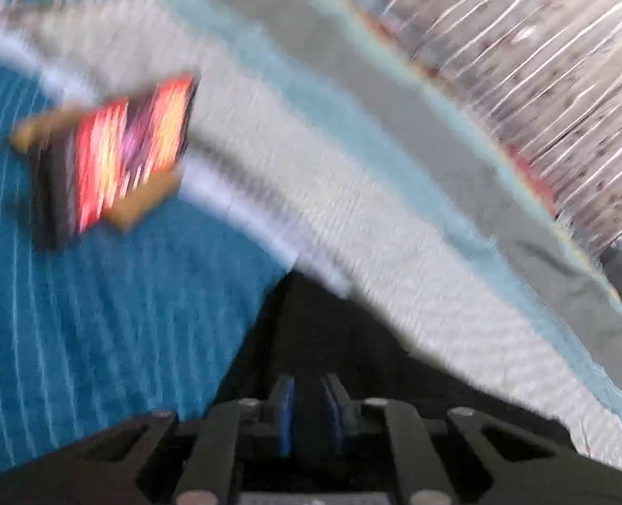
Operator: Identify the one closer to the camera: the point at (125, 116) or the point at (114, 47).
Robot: point at (125, 116)
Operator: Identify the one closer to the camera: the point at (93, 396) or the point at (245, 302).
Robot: point at (93, 396)
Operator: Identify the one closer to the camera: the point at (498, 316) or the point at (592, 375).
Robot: point at (498, 316)
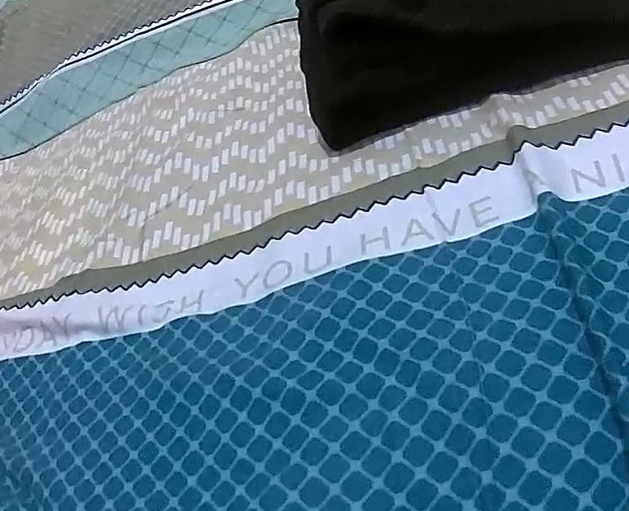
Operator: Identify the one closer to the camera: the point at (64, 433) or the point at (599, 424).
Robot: point at (599, 424)
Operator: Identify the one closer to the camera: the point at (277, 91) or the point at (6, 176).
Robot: point at (277, 91)
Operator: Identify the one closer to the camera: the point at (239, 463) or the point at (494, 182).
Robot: point at (239, 463)
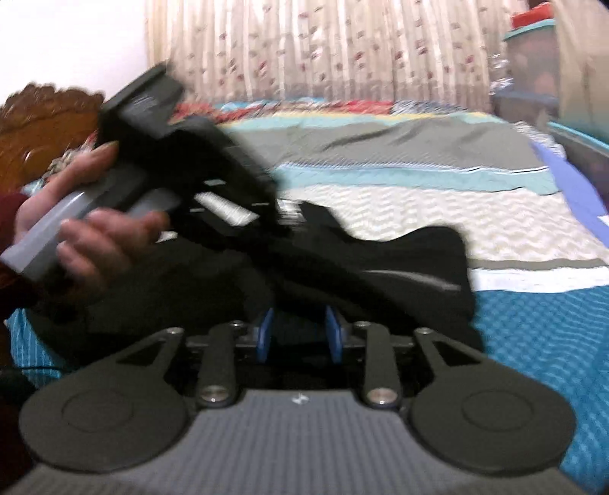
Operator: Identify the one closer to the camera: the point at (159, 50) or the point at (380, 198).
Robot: point at (380, 198)
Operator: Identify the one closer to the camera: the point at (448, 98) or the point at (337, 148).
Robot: point at (337, 148)
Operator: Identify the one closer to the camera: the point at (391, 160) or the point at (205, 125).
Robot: point at (205, 125)
